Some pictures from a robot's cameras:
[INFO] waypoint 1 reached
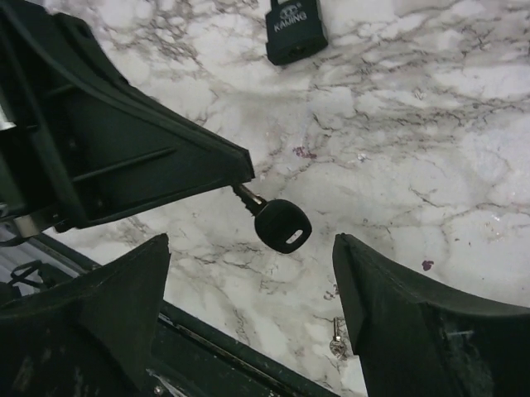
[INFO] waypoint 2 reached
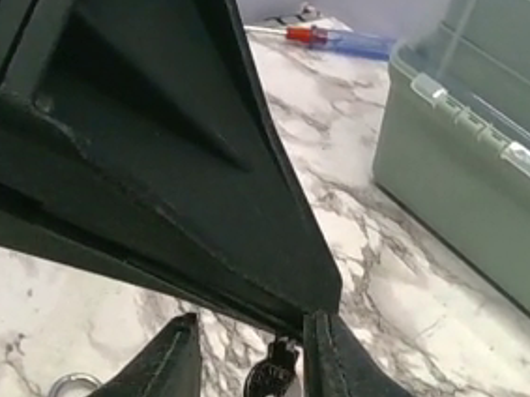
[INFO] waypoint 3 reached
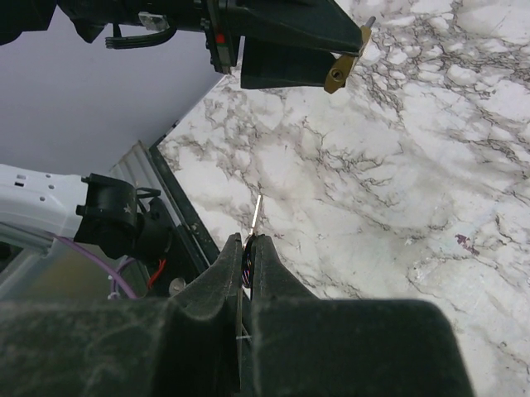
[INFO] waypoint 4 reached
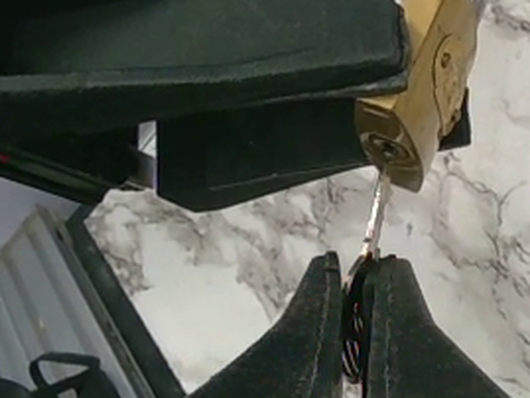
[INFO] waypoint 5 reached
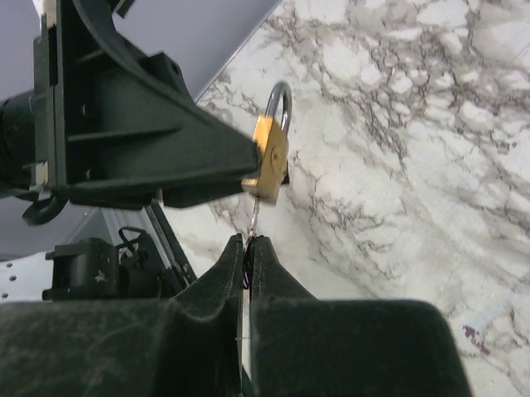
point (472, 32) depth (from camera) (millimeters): 350
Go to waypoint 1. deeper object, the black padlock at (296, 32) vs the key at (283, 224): black padlock
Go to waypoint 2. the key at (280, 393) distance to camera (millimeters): 148
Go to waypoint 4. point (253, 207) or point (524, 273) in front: point (524, 273)
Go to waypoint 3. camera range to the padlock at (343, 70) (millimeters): 209
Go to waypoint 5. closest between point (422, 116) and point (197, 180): point (197, 180)
